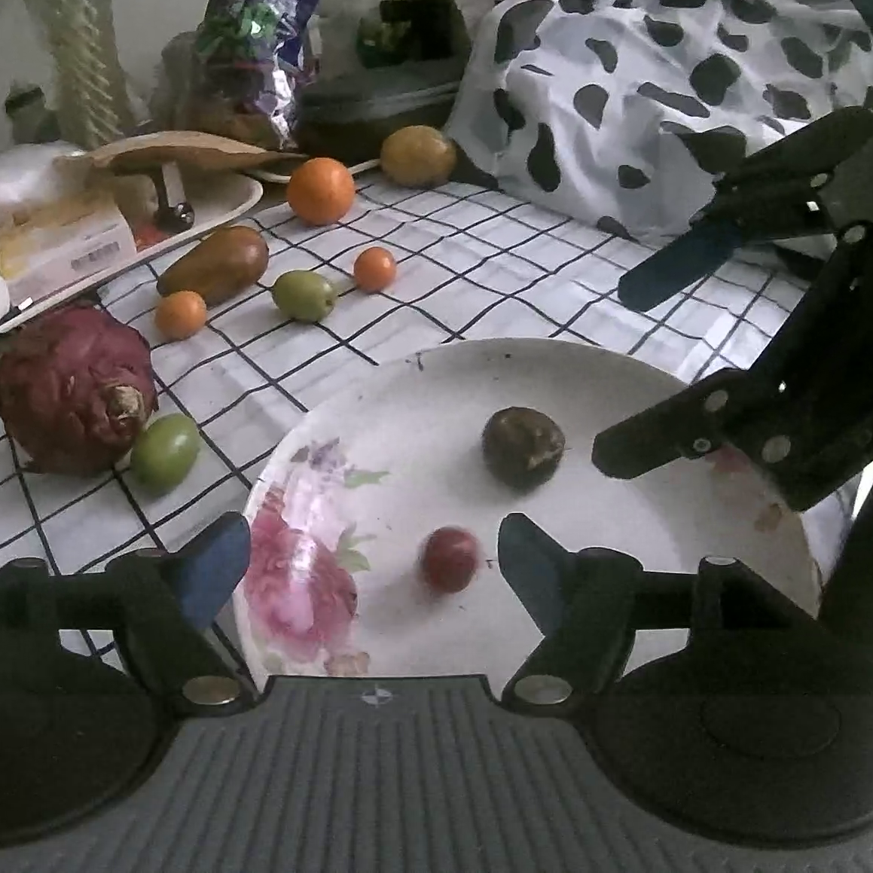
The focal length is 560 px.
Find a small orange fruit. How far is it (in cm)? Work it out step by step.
Pixel: (180, 312)
Opposite edges: (155, 326), (207, 305)
Size in pixels = √((207 - 155)² + (326 - 305)²) = 56 px
True size ≈ 3.3 cm
Distance from the camera = focal length · true size / size in pixels = 560 · 3.3 / 56 = 33.0 cm
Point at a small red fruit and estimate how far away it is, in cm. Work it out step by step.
Pixel: (449, 558)
Opposite edges: (431, 591), (465, 529)
Size in pixels = √((465 - 431)² + (591 - 529)²) = 71 px
True size ≈ 2.4 cm
Distance from the camera = focal length · true size / size in pixels = 560 · 2.4 / 71 = 18.9 cm
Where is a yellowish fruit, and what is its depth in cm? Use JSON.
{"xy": [419, 157], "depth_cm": 43.5}
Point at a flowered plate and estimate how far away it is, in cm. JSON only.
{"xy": [567, 375], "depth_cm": 23.7}
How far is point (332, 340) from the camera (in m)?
0.310
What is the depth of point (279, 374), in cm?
29.1
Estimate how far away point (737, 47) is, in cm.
43.1
